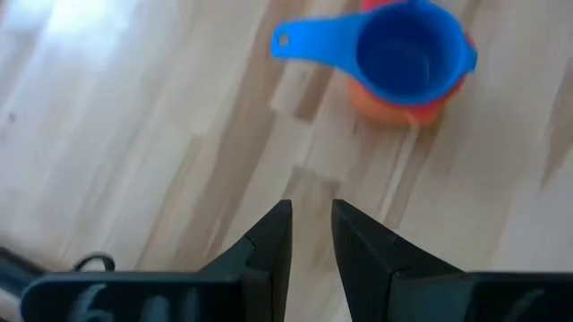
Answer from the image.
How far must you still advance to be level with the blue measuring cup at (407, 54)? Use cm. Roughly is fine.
Approx. 16cm.
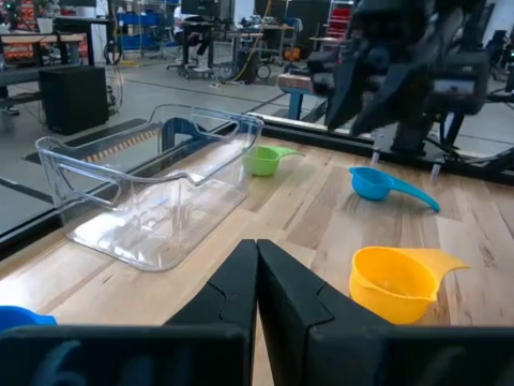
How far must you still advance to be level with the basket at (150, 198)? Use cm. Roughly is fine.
Approx. 21cm.
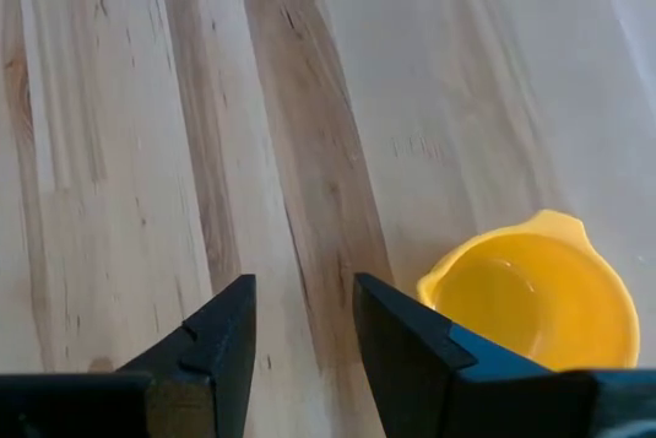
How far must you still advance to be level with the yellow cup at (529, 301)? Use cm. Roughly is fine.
Approx. 6cm.
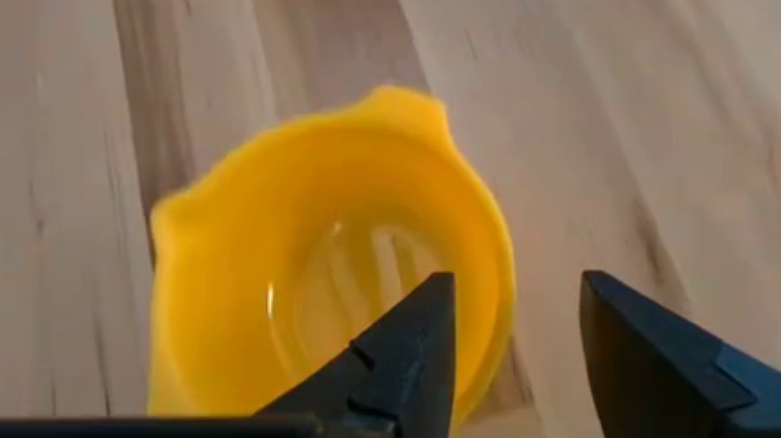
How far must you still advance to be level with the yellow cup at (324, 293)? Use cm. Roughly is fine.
Approx. 3cm.
